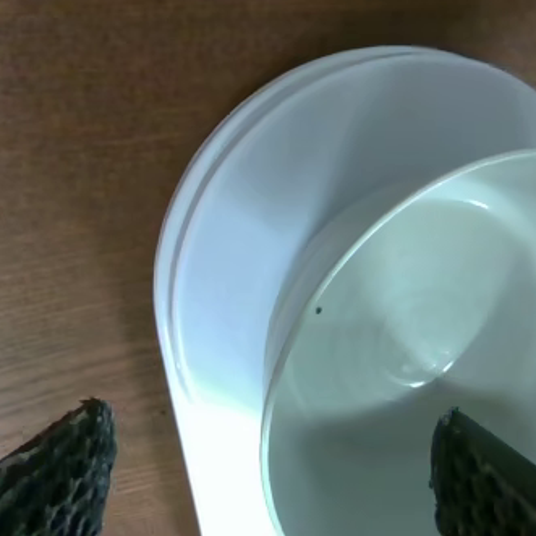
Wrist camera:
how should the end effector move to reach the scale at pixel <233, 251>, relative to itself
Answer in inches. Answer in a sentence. The scale at pixel <233, 251> is 0 inches to the left, 0 inches up and 2 inches forward.
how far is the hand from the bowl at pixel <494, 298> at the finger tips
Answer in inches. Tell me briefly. Something like 4 inches.
